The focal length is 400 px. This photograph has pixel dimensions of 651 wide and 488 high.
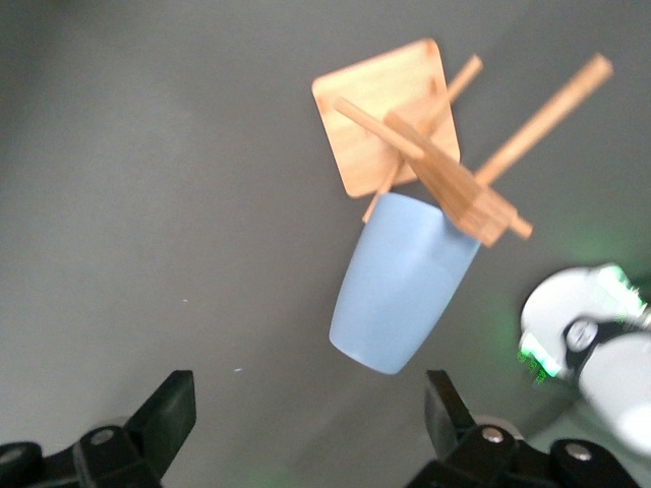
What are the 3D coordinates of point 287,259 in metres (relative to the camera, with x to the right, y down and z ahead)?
(-0.062, 0.022, 0.599)

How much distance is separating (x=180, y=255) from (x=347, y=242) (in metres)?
0.252

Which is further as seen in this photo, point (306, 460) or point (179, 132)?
point (306, 460)

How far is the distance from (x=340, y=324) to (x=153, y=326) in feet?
1.639

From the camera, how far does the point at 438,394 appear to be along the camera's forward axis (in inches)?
5.13

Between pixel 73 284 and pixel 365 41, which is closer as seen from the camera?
pixel 365 41

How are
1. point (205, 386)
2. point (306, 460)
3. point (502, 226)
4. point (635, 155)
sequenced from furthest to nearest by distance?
point (306, 460), point (205, 386), point (635, 155), point (502, 226)

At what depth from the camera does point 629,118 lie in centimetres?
51.5

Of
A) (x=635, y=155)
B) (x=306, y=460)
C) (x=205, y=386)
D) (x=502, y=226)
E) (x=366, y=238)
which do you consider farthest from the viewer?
(x=306, y=460)

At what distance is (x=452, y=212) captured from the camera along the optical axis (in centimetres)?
22.5

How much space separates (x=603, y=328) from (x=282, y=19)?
566 mm

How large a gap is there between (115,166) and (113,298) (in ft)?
0.721

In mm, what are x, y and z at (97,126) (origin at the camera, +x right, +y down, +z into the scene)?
(-303, -156, 511)

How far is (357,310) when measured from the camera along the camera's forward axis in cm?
24.9

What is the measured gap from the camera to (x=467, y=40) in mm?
473

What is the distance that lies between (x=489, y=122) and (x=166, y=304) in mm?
550

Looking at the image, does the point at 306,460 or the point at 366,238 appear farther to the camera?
the point at 306,460

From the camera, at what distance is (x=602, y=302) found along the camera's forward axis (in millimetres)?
561

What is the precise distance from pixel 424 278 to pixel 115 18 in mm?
476

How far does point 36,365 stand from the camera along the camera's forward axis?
2.234ft

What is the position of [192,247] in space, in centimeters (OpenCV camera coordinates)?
(-20.3, 0.3, 58.8)

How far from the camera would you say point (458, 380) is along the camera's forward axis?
707mm

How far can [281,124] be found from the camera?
1.684 ft
